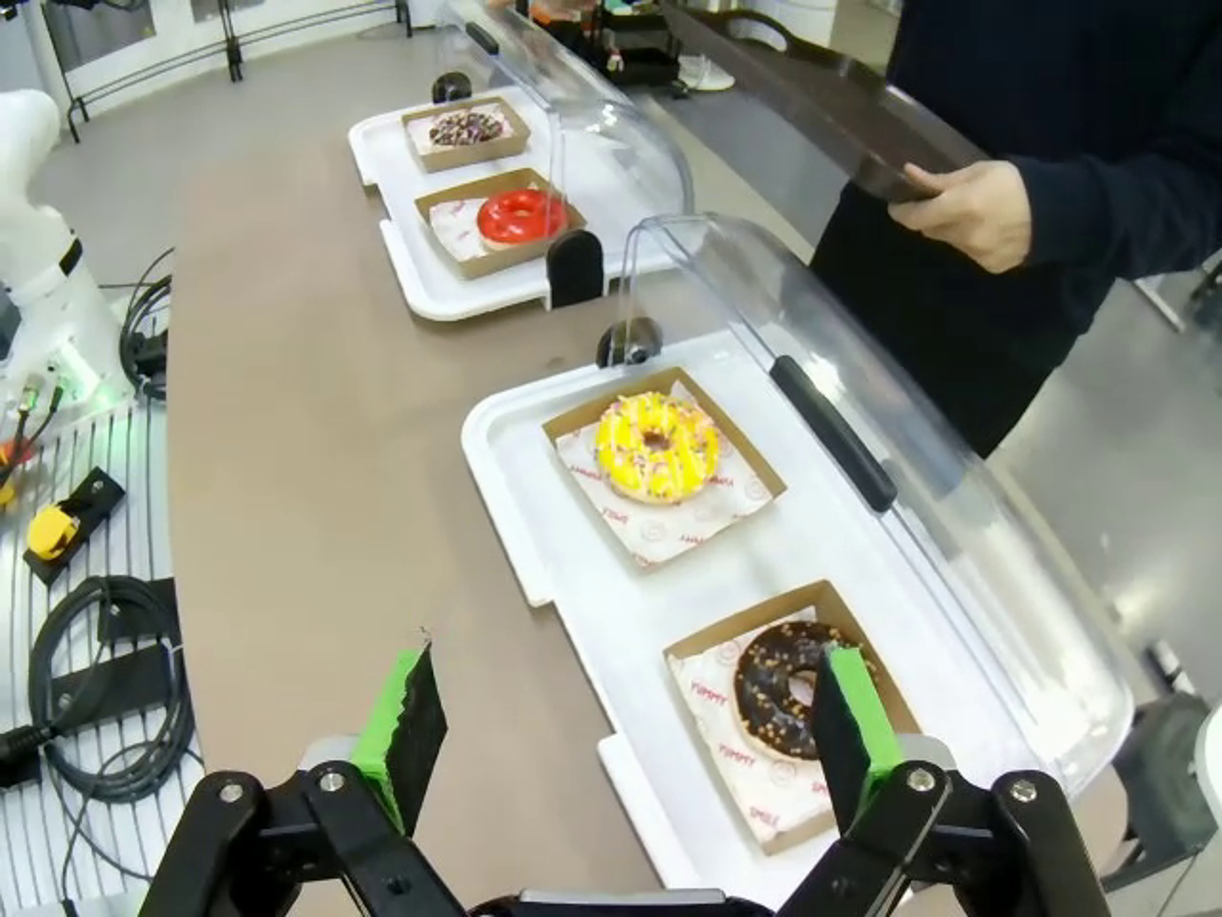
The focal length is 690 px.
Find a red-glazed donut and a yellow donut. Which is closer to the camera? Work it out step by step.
Red-glazed donut: pixel (516, 218), depth: about 66.6 cm
Yellow donut: pixel (655, 440), depth: about 51.4 cm
Compare the depths: 51.4 < 66.6
Closer to the camera: yellow donut
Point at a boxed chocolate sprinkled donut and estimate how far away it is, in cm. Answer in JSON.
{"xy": [778, 791], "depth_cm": 39.1}
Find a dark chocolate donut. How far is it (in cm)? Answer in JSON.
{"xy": [787, 650], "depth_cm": 42.1}
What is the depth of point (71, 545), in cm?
59.9
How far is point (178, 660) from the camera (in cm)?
54.0
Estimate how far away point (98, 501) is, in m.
0.63
